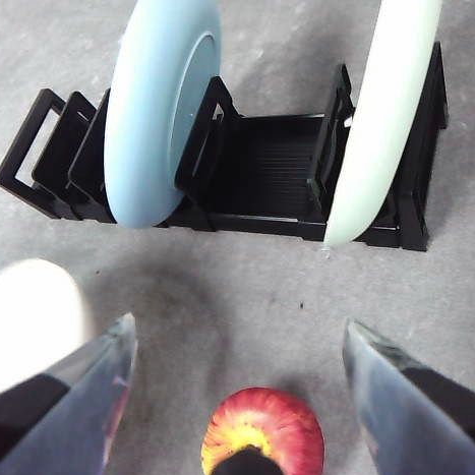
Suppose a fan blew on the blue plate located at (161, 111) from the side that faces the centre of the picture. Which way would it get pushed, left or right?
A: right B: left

B

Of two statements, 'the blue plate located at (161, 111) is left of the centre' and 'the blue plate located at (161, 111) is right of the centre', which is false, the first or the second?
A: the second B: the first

A

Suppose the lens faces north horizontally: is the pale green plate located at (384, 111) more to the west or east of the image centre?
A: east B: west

A

